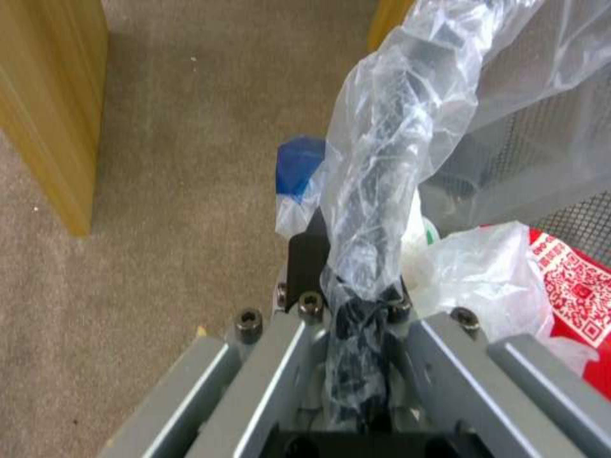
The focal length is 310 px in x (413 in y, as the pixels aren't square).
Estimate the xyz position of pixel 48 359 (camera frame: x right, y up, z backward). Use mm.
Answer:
(-372, -139, -437)

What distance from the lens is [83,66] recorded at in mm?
531

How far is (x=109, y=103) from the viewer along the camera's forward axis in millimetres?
629

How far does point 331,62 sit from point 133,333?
2.225 ft

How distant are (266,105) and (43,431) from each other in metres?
0.585

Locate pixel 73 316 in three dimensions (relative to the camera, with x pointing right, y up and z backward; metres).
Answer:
(-0.357, -0.099, -0.466)

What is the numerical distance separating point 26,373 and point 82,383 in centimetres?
7.2

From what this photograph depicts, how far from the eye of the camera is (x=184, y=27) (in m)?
0.767

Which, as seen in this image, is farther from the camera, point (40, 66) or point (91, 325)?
point (91, 325)

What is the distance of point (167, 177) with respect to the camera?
1.953 feet

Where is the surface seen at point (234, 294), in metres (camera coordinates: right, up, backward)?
(-0.128, -0.085, -0.539)

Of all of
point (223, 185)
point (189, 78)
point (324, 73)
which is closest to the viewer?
point (223, 185)

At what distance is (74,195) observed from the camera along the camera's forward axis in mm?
469

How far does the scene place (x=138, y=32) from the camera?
723mm

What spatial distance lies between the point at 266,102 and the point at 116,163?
0.330 meters

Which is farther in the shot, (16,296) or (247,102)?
(247,102)

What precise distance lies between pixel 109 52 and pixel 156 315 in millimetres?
478

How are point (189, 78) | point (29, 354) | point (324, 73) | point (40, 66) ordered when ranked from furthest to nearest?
point (324, 73) → point (189, 78) → point (29, 354) → point (40, 66)

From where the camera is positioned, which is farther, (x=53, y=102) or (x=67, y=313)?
(x=67, y=313)

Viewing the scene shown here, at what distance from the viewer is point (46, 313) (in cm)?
45.9

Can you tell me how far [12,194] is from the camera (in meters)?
0.512

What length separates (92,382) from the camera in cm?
43.9

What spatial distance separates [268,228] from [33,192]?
1.319 feet
